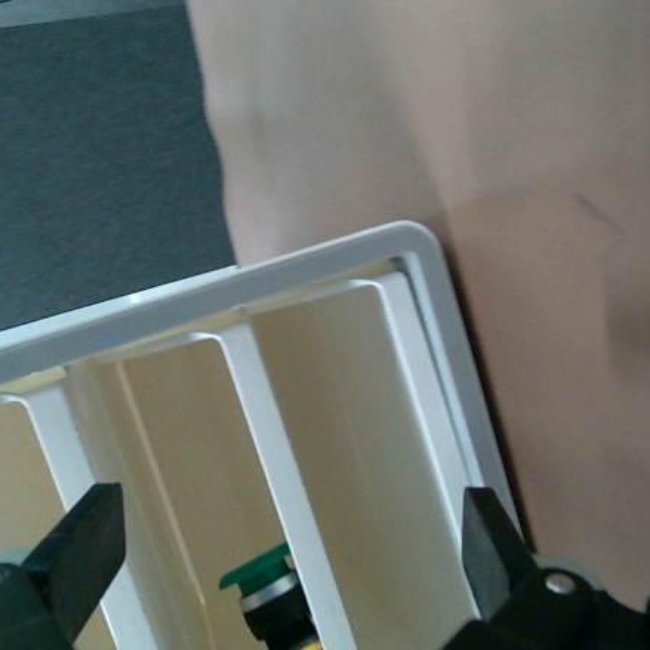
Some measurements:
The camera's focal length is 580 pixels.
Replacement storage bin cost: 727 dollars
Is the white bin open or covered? open
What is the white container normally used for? sorting and storing items
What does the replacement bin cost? 727 dollars
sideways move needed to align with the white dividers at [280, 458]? 8 mm to the left
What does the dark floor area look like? dark blue-grey carpet
